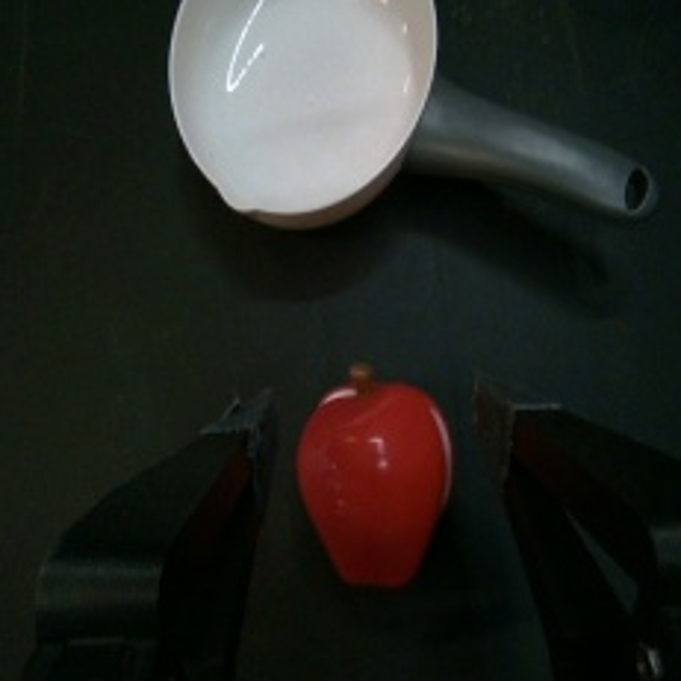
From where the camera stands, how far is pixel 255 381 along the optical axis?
0.203m

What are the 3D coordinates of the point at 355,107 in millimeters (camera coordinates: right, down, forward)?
(7, -79, 211)

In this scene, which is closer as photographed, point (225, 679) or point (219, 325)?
point (225, 679)

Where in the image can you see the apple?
(378,476)

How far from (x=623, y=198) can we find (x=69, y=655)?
0.629 feet

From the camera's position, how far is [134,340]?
8.43 inches

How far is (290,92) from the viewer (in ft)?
0.711

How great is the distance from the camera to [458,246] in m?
0.202

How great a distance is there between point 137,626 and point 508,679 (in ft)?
0.486

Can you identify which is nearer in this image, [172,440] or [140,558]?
[140,558]

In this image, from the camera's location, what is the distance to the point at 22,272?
0.749ft

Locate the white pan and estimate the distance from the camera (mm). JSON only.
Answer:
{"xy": [308, 92], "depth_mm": 216}

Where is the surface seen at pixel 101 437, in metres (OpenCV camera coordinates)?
(-0.106, 0.032, 0.207)

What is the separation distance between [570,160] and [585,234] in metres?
0.033

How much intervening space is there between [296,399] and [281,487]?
0.028 metres

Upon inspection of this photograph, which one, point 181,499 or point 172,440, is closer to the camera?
point 181,499

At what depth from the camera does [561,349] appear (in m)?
0.188

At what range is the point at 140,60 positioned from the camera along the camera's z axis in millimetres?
243

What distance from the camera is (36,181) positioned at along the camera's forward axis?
0.777ft
